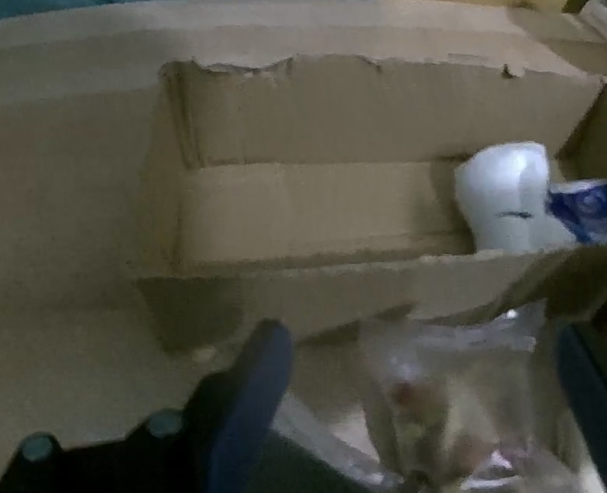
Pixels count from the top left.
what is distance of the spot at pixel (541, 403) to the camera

Around 7.3 in.

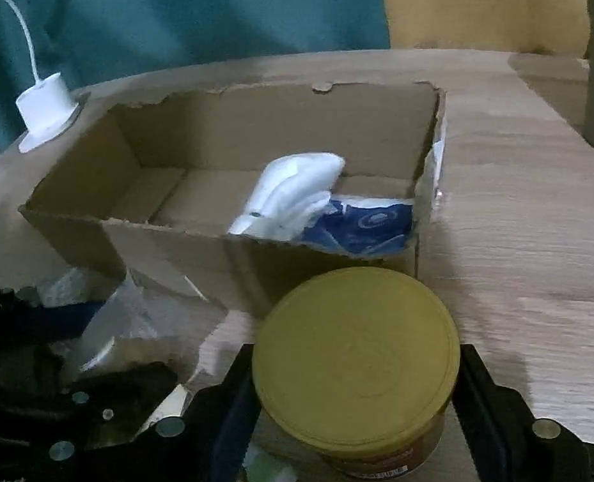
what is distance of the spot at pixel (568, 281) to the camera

Around 6.6 in.

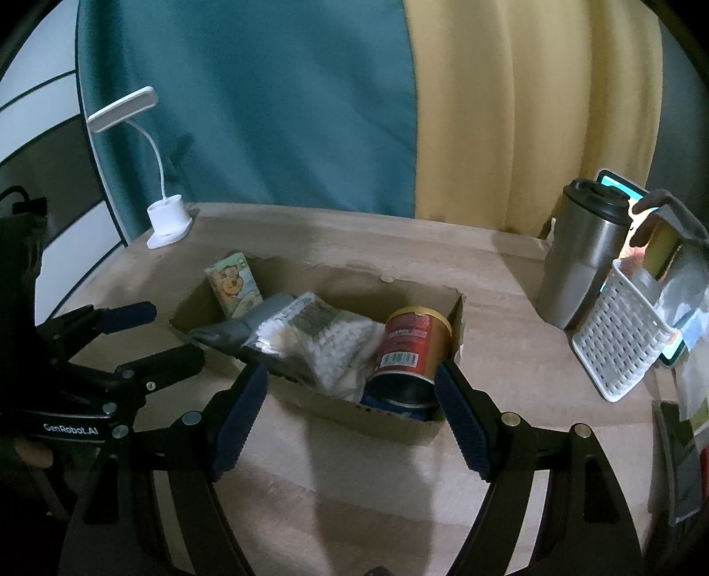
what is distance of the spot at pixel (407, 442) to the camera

Around 7.5 in.

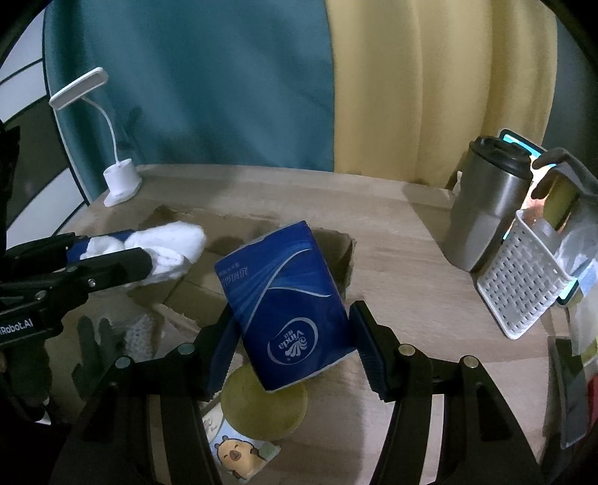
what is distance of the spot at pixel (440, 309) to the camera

Around 8.6 in.

